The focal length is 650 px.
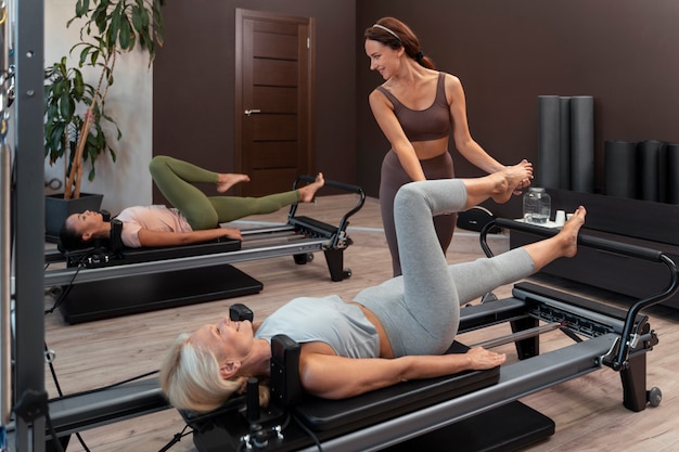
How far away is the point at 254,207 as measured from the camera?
3725mm

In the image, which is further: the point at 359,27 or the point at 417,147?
the point at 359,27

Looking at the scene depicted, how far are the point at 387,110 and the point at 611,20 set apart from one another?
2.45 m

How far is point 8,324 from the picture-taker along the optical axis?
1.05 meters

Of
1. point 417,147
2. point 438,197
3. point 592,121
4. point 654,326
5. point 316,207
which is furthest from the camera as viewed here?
point 316,207

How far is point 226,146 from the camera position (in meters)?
5.94

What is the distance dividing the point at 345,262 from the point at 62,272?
183 cm

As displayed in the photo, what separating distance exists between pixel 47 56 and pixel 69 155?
2.55 feet

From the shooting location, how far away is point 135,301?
315 centimetres

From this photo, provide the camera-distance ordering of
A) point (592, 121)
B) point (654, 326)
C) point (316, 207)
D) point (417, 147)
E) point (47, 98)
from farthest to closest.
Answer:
point (316, 207), point (47, 98), point (592, 121), point (654, 326), point (417, 147)

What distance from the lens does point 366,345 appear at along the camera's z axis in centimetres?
174

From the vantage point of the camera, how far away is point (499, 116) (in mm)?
4934

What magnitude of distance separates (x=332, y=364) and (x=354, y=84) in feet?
17.7

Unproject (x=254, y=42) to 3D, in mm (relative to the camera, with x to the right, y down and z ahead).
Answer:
(-779, -1677, 5941)

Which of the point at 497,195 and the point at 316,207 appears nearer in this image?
the point at 497,195

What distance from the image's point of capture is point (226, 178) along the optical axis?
358 centimetres

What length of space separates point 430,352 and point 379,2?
5.03 metres

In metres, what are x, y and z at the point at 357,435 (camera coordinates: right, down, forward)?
(0.04, 0.48, 1.49)

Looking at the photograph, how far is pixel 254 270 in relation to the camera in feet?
13.1

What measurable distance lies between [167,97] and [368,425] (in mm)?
4613

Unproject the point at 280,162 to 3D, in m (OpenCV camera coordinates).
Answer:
(-0.57, -0.61, 6.24)

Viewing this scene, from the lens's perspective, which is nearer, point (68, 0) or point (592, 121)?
point (592, 121)

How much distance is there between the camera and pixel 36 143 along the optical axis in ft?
3.69
